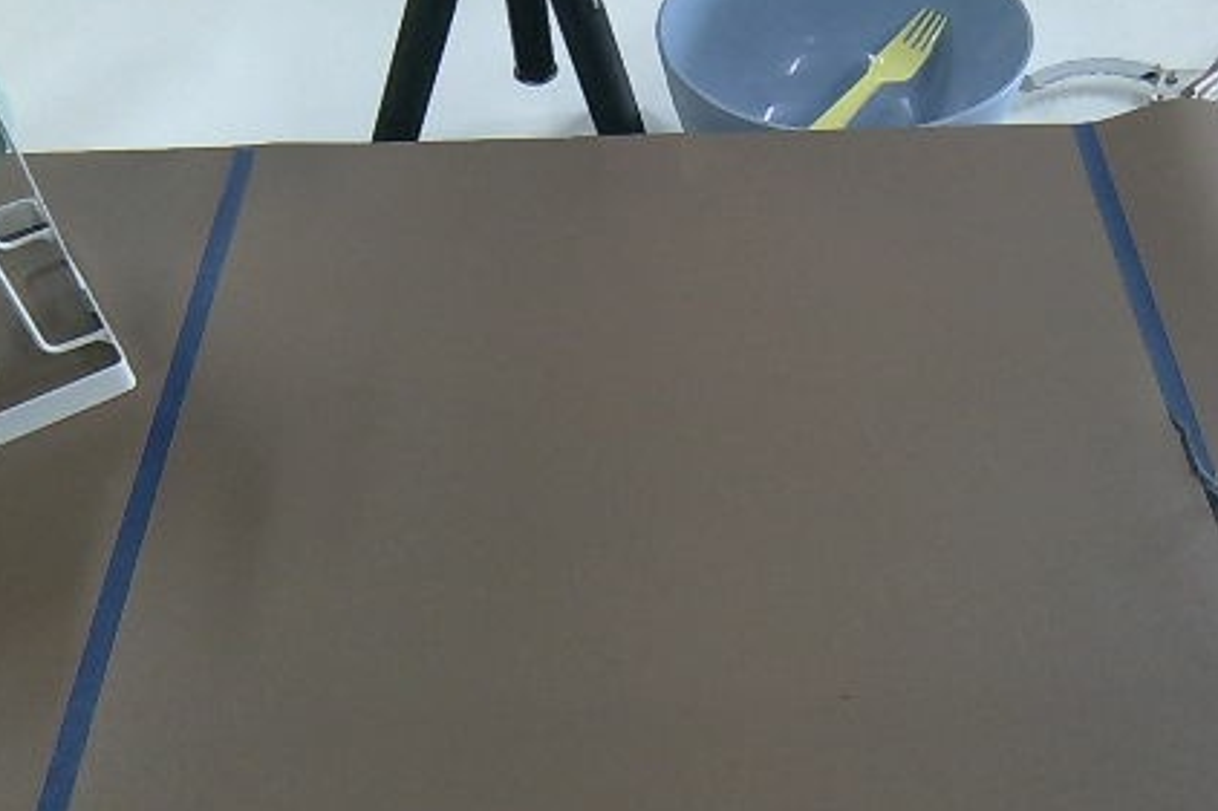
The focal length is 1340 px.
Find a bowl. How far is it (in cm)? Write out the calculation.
Pixel: (774, 24)
Edges: (659, 34), (1028, 23)
Size in the image = √((1028 − 659)² + (34 − 23)²) = 369 px
Physical size ≈ 19.3 cm
Depth = focal length × physical size ÷ size in the image = 1340 × 19.3 ÷ 369 = 70.1 cm
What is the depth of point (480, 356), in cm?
55.1
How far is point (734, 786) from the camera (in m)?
0.432
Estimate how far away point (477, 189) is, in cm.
61.6
